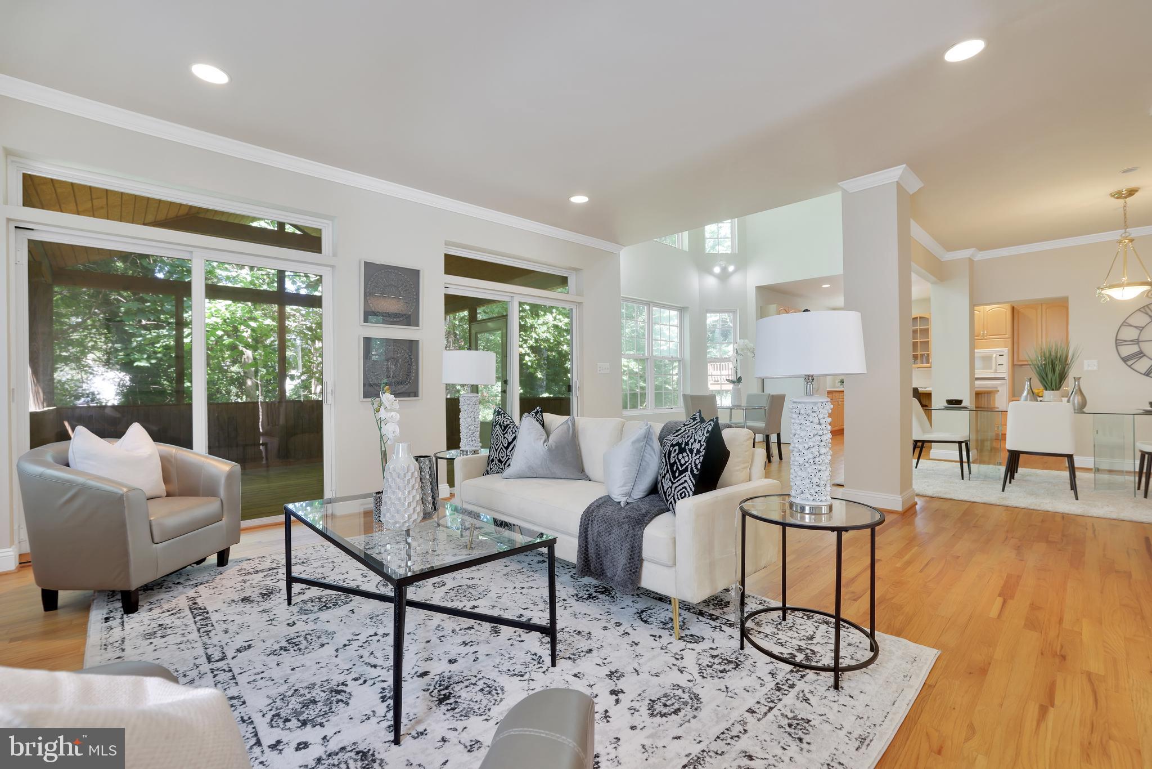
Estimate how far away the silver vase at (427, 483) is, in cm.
252.3
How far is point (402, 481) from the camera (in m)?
2.164
